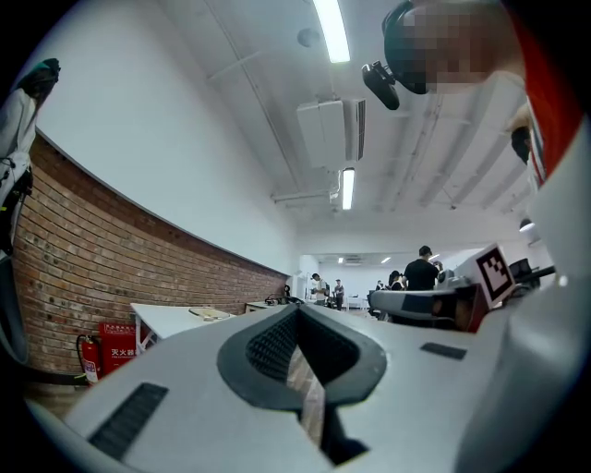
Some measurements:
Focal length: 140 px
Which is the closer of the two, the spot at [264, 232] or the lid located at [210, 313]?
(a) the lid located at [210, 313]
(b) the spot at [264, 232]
(a) the lid located at [210, 313]
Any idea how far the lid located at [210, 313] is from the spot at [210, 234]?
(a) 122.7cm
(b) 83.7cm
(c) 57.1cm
(b) 83.7cm
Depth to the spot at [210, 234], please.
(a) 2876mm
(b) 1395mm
(b) 1395mm
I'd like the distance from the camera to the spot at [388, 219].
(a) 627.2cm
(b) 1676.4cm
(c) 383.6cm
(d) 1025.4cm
(c) 383.6cm
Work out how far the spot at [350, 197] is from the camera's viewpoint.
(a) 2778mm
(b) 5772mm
(a) 2778mm
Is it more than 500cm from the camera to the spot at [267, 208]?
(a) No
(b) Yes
(a) No
